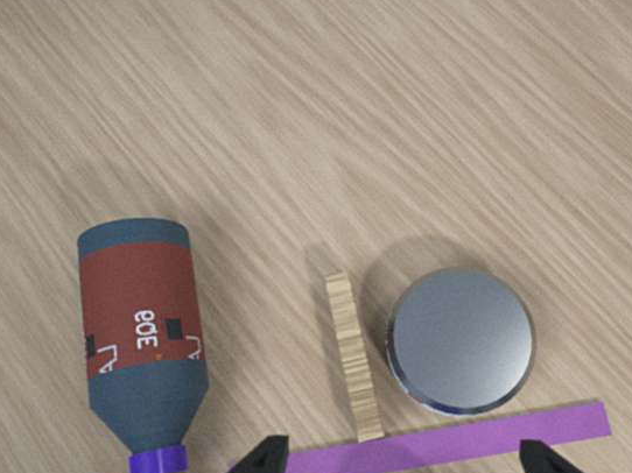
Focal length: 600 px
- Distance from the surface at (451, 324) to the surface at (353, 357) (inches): 2.3 inches
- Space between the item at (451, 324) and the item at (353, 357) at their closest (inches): 0.5 inches
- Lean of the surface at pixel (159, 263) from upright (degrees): 48°
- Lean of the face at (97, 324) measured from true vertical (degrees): 63°
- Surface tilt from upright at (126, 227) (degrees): 76°
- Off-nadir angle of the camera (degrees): 20°
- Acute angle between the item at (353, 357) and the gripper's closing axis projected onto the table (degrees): 76°
